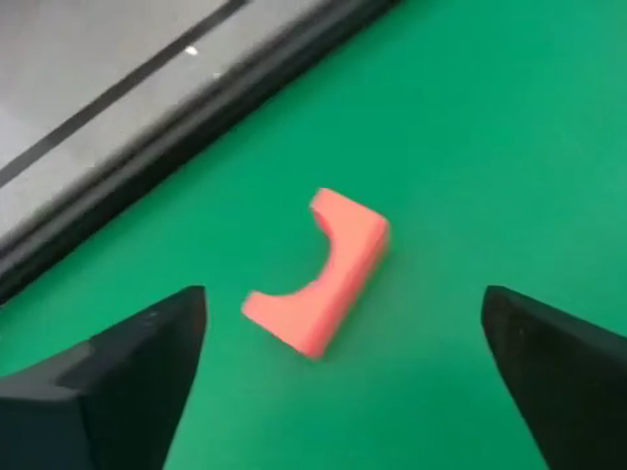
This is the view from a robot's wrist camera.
**The salmon-pink arch block at pixel (327,273) or the point at (521,384), which one's closer?**
When the point at (521,384) and the salmon-pink arch block at pixel (327,273) are compared by distance to the camera, the closer is the point at (521,384).

**Between the point at (399,101) and the point at (241,328), which is at greater depth?**
Of the point at (399,101) and the point at (241,328), the one with the larger depth is the point at (399,101).

**Estimate how far the salmon-pink arch block at pixel (327,273) lies from the point at (241,328) in the physical scene.**
As the crow flies, the point at (241,328) to the salmon-pink arch block at pixel (327,273) is 54 mm.

**Find the depth of the point at (465,282).**
Measured from the camera, the point at (465,282) is 177 mm away.

**What is the true 3D distance from the point at (382,370) to the point at (375,179)?**
The 3D distance between the point at (382,370) and the point at (375,179) comes to 87 mm.

**The point at (525,20) — depth?**
Relative to the camera, the point at (525,20) sits at a depth of 221 mm.

